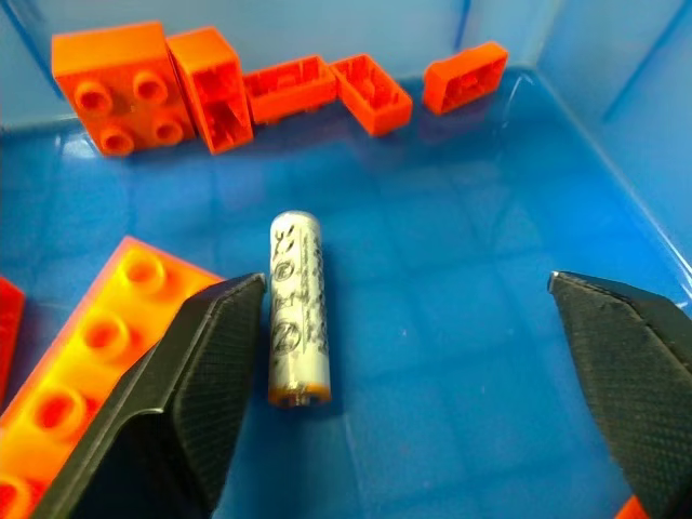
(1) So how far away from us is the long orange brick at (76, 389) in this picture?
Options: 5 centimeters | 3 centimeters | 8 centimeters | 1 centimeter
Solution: 8 centimeters
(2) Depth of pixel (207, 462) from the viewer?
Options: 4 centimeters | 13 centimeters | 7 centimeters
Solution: 7 centimeters
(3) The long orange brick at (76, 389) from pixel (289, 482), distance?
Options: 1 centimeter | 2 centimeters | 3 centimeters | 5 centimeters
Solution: 5 centimeters
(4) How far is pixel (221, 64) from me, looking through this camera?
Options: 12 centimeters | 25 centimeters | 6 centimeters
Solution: 12 centimeters
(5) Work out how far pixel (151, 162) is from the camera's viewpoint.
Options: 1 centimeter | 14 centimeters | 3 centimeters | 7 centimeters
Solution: 14 centimeters
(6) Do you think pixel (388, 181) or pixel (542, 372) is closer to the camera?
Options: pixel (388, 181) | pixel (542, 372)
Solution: pixel (542, 372)
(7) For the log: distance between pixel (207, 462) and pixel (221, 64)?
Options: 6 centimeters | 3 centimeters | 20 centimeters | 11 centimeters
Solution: 11 centimeters
